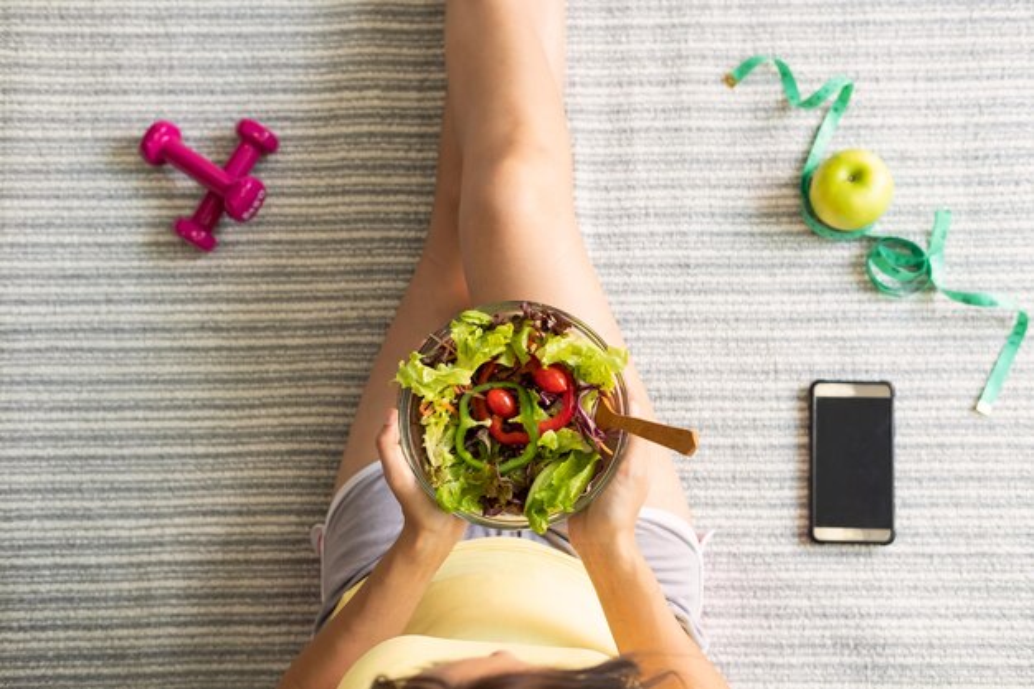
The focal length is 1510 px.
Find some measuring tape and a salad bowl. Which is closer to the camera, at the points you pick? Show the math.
Measuring tape: at (891, 253), depth ≈ 157.6 cm
Salad bowl: at (509, 438), depth ≈ 110.0 cm
Compare the depths: 110.0 < 157.6
Closer: salad bowl
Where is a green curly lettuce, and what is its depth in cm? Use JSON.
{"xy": [583, 359], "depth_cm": 110.5}
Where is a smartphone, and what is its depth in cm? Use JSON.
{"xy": [851, 461], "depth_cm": 155.2}
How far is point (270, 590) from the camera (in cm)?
156.6
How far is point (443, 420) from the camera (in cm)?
110.5
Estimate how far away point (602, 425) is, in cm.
111.2
